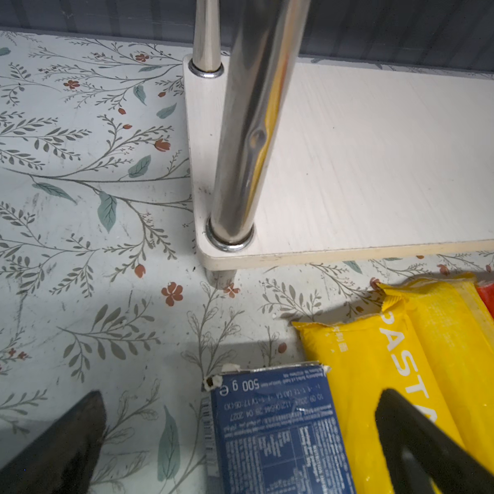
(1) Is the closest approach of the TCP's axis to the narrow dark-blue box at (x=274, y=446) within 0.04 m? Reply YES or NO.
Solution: NO
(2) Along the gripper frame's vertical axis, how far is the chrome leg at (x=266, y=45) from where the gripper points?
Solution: up 0.100 m
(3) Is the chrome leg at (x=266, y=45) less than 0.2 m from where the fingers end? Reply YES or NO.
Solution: YES
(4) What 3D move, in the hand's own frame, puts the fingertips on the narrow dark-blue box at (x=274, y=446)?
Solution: right 0.018 m; down 0.066 m; forward 0.023 m
